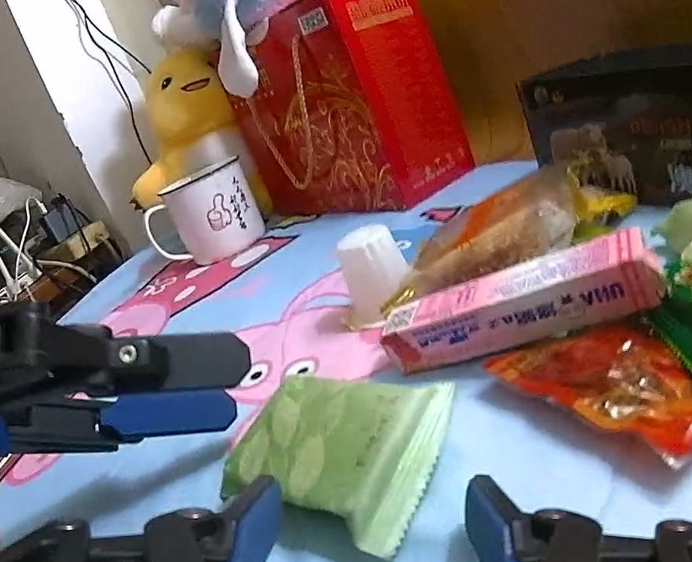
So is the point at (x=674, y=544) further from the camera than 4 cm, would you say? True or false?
true
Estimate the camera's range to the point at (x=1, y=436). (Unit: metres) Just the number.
0.177
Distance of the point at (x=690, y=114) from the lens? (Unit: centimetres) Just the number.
25.3
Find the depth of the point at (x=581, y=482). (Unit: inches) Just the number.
6.0
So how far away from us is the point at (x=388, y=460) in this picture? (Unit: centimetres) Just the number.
16.3
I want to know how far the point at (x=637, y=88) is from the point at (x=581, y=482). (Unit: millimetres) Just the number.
226
